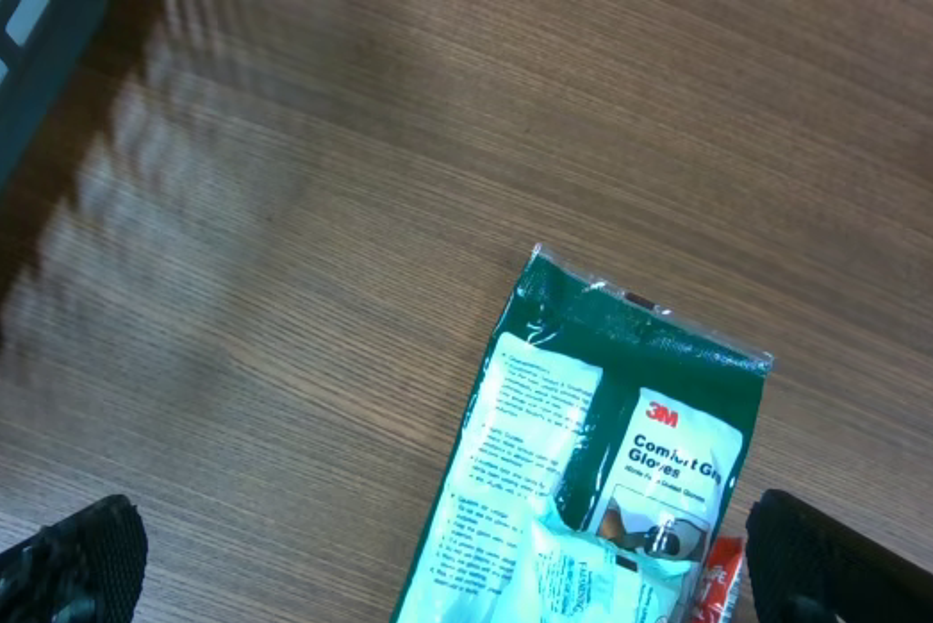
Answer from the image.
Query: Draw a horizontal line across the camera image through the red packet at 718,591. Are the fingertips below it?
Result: no
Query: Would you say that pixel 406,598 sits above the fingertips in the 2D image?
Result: no
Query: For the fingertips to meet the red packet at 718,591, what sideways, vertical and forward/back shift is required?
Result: 0.12 m to the right, 0.14 m down, 0.10 m forward
